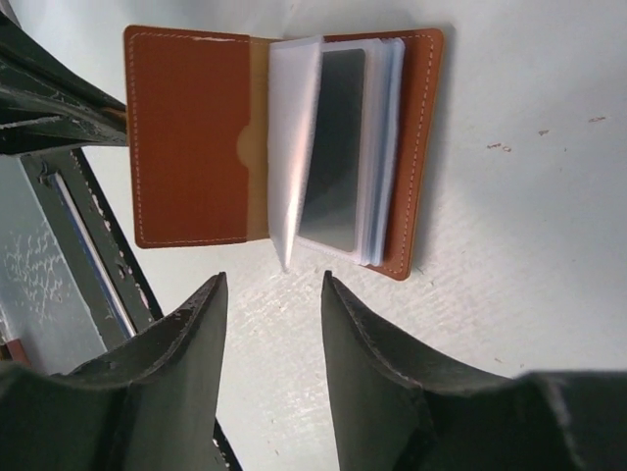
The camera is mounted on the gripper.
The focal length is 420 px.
Q1. How far away does point (122, 264) sit from the point where this was shot (cm)? Round it. Don't use digits.
A1. Thirty-seven centimetres

Q2. Point (6, 426) to point (548, 290), how far (cm)? Round it. Don't use digits.
A2. Seventeen centimetres

Q3. How far does point (489, 265) lie from the point of view of this shot (cm)? Round it. Don't use digits.
A3. Eighteen centimetres

Q4. How far away does point (359, 408) sit from the point where this was shot (cm)? Round it. Don't use digits.
A4. Eight centimetres

Q5. How far away from the viewer does point (548, 290) sit (cm)? Round it. Don't use digits.
A5. Seventeen centimetres

Q6. Measure point (489, 265) to point (548, 281), straight line. In cm, please. Round it. Don't use digits.
A6. Two centimetres

